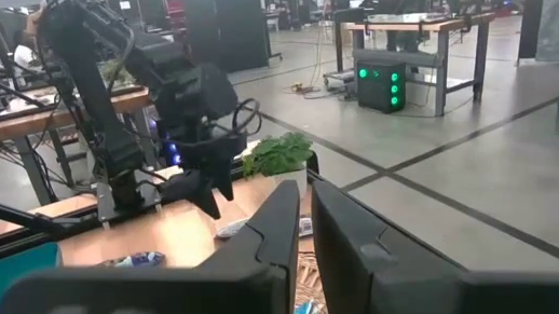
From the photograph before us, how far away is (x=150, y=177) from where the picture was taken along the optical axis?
32.02 inches

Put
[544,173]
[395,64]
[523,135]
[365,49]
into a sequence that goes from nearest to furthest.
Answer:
[544,173], [523,135], [395,64], [365,49]

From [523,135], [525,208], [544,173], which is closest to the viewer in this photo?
[525,208]

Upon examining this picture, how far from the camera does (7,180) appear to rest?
2631mm

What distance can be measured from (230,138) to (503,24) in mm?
7086

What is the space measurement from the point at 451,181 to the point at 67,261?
228.3 centimetres

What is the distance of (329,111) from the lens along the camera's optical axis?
3.887 metres

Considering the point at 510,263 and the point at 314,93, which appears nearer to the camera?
the point at 510,263

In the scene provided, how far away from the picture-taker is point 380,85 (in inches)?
144.40

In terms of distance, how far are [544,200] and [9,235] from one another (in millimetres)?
2485

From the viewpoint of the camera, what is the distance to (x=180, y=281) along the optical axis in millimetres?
34

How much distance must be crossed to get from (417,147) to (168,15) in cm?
406.9

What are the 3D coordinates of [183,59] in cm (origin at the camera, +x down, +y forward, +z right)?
(-14.8, 51.8, -14.6)

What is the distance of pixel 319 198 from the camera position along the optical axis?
93 mm

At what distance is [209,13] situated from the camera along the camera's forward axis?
5148 mm

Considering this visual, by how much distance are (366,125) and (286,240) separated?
3.448 meters

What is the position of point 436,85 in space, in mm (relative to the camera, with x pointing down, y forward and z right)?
(-693, 3371, 1519)

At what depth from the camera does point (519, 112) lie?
3.240 meters

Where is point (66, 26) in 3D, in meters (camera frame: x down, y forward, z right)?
(-0.227, 0.577, -0.371)

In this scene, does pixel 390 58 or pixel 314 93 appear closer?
pixel 390 58

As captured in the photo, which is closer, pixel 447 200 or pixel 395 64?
pixel 447 200

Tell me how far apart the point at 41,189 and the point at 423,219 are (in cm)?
210.3

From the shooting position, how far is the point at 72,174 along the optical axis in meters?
2.568
